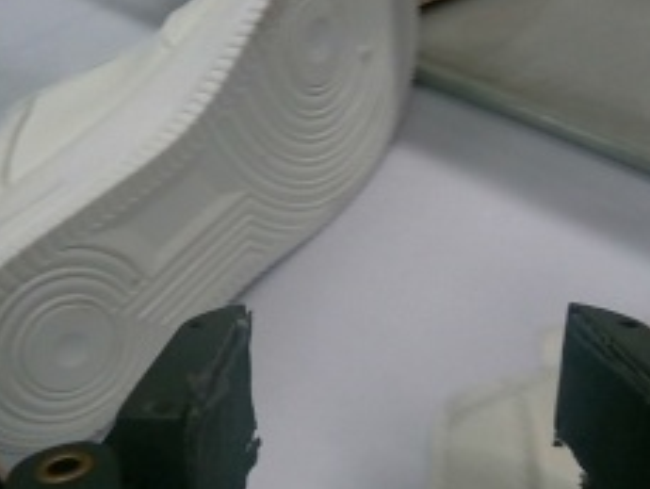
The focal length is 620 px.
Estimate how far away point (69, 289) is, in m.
0.198
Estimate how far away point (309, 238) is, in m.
0.292
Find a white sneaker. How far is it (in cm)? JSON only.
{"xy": [156, 179], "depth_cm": 20.6}
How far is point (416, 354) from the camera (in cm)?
24.7
